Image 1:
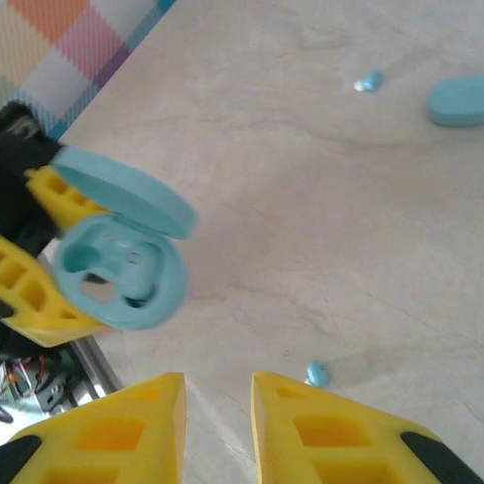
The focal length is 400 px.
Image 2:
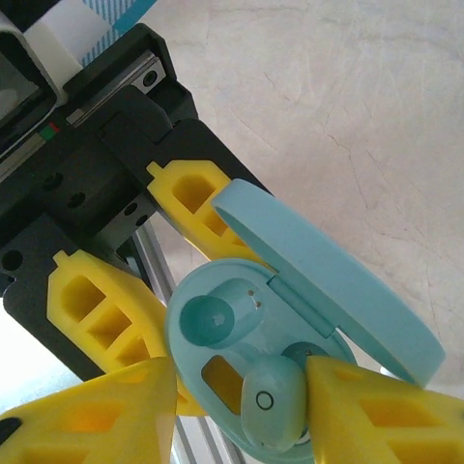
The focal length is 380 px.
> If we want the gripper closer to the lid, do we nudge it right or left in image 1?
left
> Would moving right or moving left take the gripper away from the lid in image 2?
left
